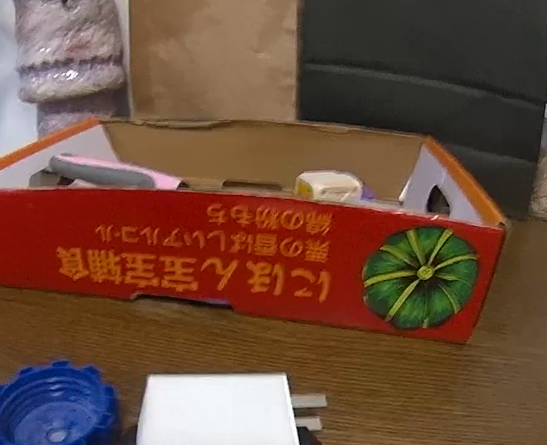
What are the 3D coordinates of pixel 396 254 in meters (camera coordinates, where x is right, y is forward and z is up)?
(0.059, 0.212, -0.014)

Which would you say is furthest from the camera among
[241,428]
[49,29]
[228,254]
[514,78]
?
[49,29]

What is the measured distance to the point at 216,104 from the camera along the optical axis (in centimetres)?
49.4

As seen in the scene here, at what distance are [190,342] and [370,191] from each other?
26.7cm

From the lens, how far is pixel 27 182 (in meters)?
0.316

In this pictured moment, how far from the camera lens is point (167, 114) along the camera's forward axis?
0.519m

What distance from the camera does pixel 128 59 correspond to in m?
0.539

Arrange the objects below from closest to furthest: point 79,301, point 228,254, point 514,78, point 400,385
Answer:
point 400,385 → point 228,254 → point 79,301 → point 514,78

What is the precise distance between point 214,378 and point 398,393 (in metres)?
0.097

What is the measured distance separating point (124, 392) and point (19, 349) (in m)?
0.071

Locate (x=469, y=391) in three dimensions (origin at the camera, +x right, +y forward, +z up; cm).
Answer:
(9.7, 19.5, -7.6)

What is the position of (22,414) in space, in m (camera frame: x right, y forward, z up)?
(-0.098, 0.146, -0.071)

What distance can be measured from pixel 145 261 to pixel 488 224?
0.181 meters

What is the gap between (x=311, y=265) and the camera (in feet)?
0.728

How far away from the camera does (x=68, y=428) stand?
0.144m

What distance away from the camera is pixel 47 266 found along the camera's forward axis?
246mm

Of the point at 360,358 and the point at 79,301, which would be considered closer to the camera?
the point at 360,358

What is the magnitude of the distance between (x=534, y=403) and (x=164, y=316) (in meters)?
0.201

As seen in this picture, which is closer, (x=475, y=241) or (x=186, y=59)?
(x=475, y=241)

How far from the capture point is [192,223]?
22.1cm

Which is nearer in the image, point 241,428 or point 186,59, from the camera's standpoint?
point 241,428

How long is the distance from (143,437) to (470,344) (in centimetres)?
18.9

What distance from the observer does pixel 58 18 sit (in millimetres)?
430
